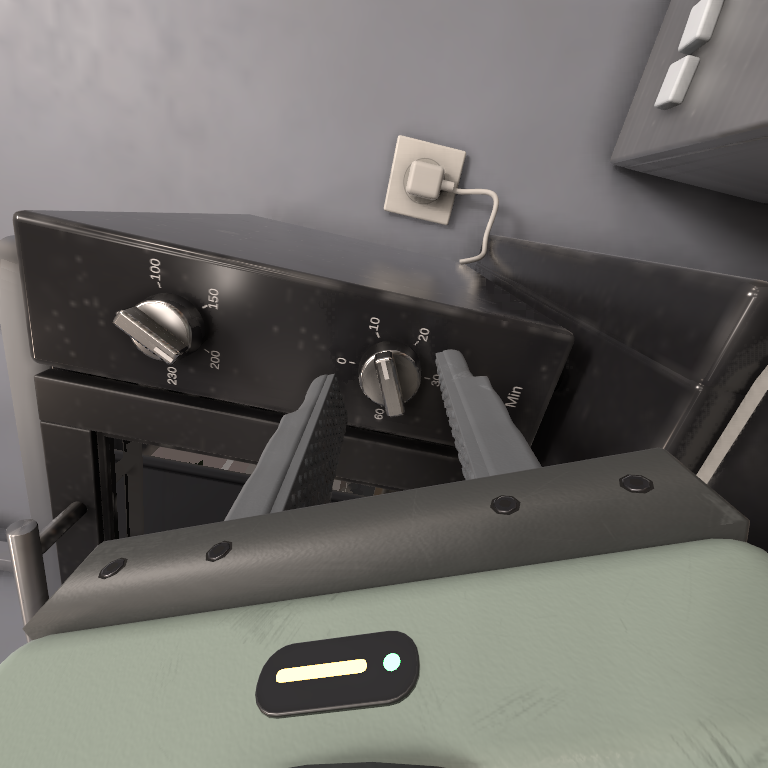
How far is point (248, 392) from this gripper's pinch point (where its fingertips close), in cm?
8.0

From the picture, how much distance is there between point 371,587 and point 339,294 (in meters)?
0.153

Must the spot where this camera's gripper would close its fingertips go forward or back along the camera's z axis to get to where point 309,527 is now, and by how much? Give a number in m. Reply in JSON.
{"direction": "back", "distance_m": 0.114}

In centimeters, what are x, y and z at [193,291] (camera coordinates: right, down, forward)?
(-9.2, -4.5, 19.3)

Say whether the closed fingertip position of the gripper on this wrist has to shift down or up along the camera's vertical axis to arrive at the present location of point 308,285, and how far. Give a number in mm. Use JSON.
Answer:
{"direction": "up", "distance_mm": 48}

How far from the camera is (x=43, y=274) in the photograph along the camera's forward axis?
0.191 meters

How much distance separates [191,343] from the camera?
0.622 ft

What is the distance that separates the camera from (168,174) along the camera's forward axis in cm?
49.7

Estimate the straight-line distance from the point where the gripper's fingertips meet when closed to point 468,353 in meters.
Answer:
0.046

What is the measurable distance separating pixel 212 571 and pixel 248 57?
56.7cm

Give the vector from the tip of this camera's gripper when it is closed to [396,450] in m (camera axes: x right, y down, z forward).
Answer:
(0.004, 0.036, 0.037)

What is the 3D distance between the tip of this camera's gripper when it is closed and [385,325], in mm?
32

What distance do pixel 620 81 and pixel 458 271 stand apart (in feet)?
1.042

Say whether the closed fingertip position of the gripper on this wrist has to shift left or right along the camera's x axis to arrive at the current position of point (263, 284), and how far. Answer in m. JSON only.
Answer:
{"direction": "left", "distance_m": 0.060}

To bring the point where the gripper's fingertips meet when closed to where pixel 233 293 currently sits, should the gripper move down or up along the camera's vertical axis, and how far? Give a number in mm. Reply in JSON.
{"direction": "up", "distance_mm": 45}

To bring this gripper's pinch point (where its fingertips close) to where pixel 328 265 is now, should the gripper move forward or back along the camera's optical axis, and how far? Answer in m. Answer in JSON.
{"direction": "forward", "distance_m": 0.045}

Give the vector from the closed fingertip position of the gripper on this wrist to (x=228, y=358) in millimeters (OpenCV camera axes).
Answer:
(-83, -14, 20)

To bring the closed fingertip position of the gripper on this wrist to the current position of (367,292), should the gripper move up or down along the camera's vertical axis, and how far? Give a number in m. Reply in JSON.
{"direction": "up", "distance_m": 0.045}

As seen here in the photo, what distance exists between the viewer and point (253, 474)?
11.5 centimetres

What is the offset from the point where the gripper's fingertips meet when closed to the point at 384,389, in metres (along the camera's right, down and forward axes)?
(-0.003, 0.001, -0.002)
